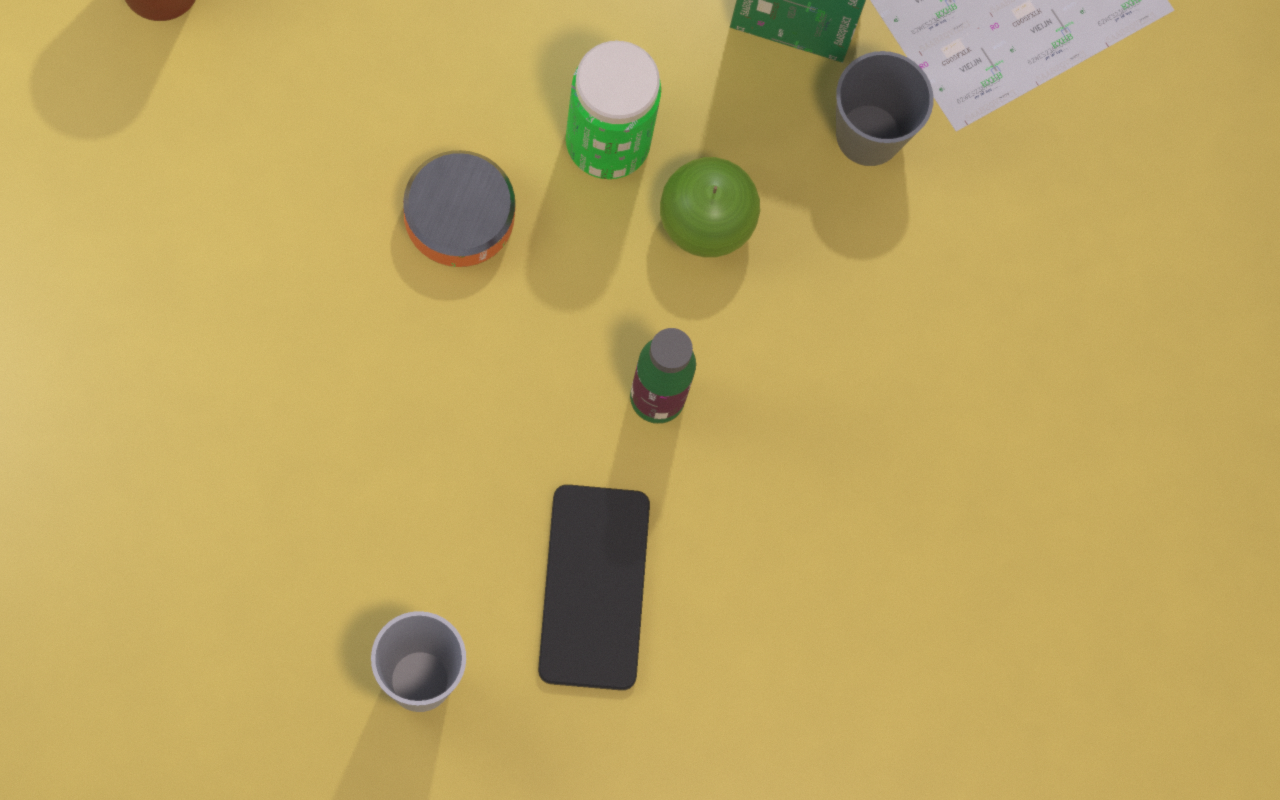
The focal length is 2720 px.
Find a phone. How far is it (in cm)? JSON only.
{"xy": [594, 587], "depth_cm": 201.5}
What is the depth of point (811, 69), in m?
2.144
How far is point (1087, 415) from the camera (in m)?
2.085
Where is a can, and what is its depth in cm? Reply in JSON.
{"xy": [459, 208], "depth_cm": 205.7}
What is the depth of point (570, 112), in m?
2.037
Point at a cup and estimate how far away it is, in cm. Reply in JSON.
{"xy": [418, 660], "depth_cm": 199.6}
